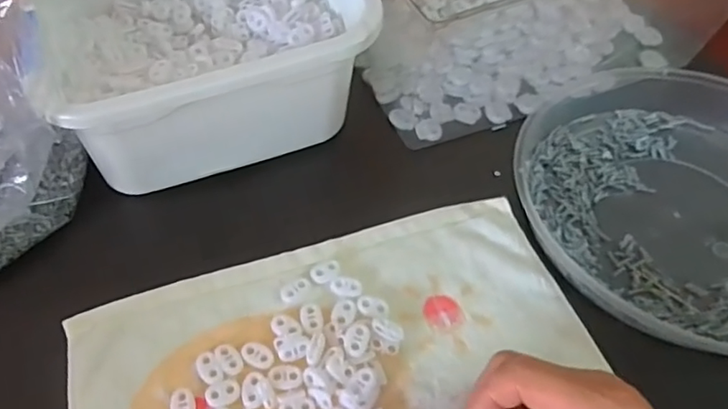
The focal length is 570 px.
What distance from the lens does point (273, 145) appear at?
1.478ft

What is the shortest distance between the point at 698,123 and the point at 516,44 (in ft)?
0.509

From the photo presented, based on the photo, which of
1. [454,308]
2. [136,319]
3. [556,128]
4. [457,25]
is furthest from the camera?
[457,25]

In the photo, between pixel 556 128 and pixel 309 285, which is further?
pixel 556 128

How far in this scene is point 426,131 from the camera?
0.491 meters

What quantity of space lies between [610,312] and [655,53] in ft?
0.887

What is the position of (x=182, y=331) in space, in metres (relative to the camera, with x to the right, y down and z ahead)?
(-0.125, 0.087, 0.374)

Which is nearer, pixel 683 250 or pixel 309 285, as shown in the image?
pixel 309 285

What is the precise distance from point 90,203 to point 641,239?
0.416 meters

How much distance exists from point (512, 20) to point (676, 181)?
19.7 centimetres

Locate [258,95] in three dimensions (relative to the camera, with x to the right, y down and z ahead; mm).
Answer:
(-80, -81, 412)

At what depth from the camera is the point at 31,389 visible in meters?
0.467

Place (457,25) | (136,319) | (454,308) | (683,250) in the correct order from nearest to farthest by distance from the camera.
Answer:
(136,319), (454,308), (683,250), (457,25)

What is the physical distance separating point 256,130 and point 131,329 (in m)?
0.176

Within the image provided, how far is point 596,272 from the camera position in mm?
429

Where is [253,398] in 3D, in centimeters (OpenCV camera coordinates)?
(-7.1, 12.2, 35.3)

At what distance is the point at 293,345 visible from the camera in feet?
1.217

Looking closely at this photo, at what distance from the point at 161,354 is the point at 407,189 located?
10.38 inches

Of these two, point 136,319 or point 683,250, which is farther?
point 683,250

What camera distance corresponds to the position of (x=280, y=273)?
40.9 centimetres

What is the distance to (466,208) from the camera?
1.511 feet

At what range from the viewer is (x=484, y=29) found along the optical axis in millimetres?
550

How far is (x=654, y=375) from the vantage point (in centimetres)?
55.9
